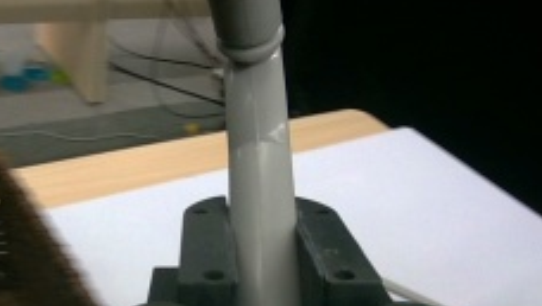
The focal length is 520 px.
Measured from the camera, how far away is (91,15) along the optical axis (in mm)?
1673

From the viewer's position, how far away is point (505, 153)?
118.5 centimetres

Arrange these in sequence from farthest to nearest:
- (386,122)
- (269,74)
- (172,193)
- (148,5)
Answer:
(148,5)
(386,122)
(172,193)
(269,74)

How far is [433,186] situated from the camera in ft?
2.270

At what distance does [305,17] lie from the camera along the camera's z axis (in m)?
1.555

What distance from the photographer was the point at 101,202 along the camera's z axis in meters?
0.497

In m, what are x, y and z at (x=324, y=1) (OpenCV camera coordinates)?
(0.143, -0.420, 1.509)

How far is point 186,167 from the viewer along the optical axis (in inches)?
23.89

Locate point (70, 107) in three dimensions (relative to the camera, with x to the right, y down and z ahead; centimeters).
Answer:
(-72.4, -16.4, 181.3)

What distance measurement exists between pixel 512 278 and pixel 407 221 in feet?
0.399

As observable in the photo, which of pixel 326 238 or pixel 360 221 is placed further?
pixel 360 221

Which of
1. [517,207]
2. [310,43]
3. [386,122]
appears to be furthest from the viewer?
[310,43]

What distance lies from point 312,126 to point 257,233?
2.237ft

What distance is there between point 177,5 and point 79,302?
168.1 centimetres

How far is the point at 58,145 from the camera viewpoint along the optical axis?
5.300 feet

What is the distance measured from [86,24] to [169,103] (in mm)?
430

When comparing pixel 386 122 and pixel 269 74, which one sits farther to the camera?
pixel 386 122

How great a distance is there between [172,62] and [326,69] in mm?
946

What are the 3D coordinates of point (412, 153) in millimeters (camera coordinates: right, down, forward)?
(195, 2, 751)

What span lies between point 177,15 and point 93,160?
136.6 cm

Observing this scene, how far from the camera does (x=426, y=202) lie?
25.66 inches

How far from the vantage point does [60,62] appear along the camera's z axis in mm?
1974

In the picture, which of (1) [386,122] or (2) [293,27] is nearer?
(1) [386,122]
